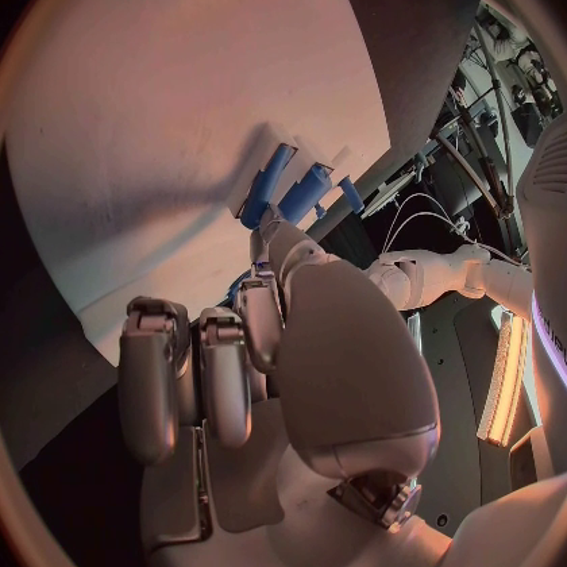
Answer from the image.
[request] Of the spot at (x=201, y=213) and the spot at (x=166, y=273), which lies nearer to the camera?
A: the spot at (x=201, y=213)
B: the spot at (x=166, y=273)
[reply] A
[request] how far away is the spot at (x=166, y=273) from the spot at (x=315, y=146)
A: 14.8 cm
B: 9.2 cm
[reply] A
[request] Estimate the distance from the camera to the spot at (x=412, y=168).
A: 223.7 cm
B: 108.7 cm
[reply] B
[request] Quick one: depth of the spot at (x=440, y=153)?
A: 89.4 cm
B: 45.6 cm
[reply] A
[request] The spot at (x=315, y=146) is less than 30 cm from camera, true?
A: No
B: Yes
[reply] B
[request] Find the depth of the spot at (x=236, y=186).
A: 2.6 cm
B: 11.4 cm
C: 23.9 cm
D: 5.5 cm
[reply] B
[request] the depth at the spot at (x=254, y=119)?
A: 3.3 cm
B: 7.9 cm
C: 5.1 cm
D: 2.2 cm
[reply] B
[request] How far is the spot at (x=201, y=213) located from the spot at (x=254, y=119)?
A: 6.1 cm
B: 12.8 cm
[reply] A
